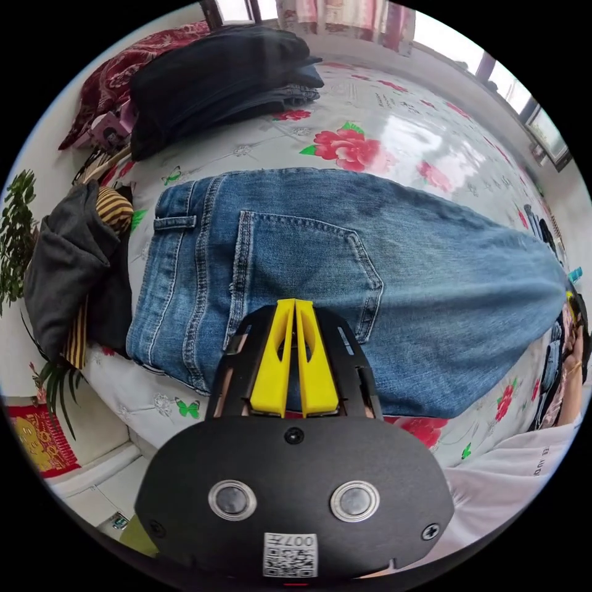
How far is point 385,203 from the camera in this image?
0.177m

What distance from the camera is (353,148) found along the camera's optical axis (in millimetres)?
220

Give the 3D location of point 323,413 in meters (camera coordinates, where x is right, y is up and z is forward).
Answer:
(0.010, -0.046, 0.061)

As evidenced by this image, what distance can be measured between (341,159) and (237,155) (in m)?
0.174

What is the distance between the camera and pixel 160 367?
0.130 metres

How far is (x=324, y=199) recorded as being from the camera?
16.5 centimetres

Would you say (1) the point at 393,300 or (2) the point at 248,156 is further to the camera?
(2) the point at 248,156

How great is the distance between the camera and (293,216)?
0.527 feet

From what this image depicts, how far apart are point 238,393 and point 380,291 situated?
0.150 m

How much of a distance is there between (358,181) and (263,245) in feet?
0.455

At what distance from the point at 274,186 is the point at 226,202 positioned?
55 mm

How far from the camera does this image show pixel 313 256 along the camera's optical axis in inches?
6.32

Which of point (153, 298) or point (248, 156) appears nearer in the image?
point (153, 298)

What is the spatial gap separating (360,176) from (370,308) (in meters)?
0.158

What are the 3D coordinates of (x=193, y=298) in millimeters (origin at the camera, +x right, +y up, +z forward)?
(-102, 2, 151)

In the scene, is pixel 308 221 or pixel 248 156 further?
pixel 248 156

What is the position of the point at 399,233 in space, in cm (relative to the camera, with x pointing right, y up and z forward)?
(11.6, 7.7, 17.1)

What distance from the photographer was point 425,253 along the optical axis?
172 mm

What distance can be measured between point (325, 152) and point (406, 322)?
10.88 inches

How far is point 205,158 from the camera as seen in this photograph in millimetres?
226

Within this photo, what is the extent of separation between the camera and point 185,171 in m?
0.223
